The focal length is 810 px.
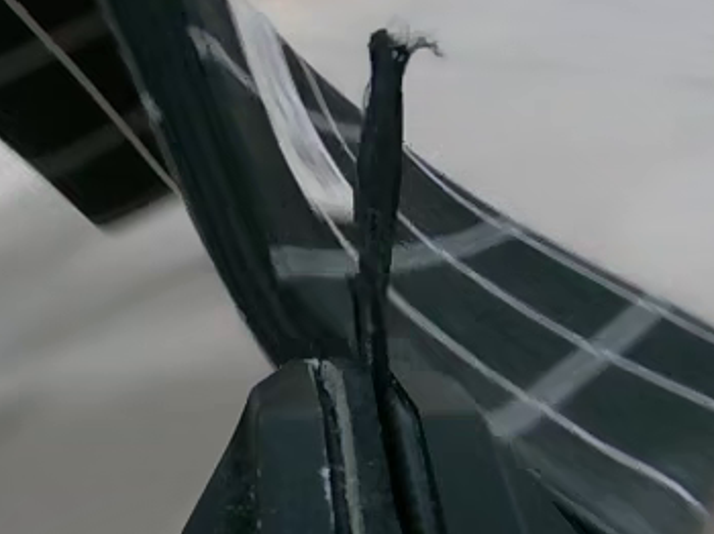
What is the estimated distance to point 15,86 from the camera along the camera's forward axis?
19.5cm

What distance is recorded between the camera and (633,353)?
197 mm

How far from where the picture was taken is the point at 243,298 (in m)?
0.114

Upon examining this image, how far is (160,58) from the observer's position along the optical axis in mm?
135

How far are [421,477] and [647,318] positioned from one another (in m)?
0.155

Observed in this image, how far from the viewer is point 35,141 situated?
0.687 feet

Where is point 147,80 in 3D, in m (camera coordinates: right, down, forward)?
(-0.036, -0.032, 0.136)

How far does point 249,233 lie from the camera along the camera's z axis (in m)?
0.115

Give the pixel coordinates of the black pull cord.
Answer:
(384, 184)

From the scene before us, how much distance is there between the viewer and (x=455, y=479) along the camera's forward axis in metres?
0.065

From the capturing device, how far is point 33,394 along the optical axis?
0.775 ft

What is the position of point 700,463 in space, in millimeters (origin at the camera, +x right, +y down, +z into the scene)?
(70, 40, 170)
